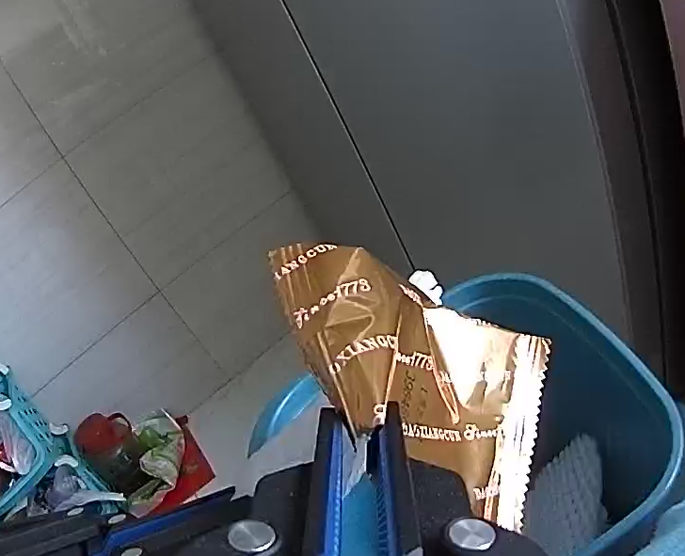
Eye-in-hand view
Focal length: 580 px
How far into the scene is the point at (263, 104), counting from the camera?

119.9 cm

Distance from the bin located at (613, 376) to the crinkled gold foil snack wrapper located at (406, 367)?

18.0 cm

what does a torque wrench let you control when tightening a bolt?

it lets you control how much twisting force goes into the bolt.

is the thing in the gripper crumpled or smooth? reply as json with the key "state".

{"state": "crumpled"}

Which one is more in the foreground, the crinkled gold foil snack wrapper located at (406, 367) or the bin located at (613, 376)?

the crinkled gold foil snack wrapper

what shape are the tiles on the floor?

the floor tiles are rectangular.

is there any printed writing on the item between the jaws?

yes, there is

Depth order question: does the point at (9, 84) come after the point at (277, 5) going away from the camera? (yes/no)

yes

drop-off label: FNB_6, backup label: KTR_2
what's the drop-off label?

the drop-off label is FNB_6.

